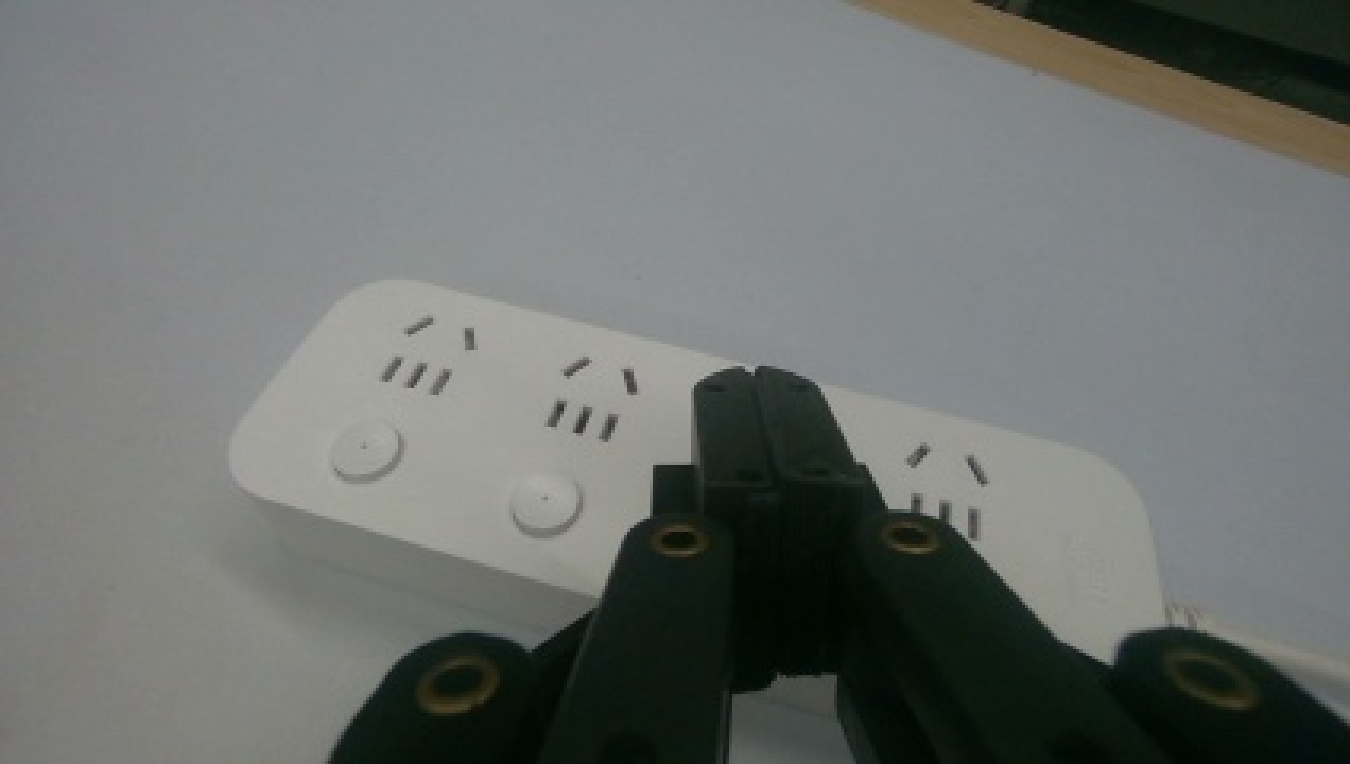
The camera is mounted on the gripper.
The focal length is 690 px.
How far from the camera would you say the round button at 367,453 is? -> approx. 147 millimetres
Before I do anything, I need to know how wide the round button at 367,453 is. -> approx. 14 millimetres
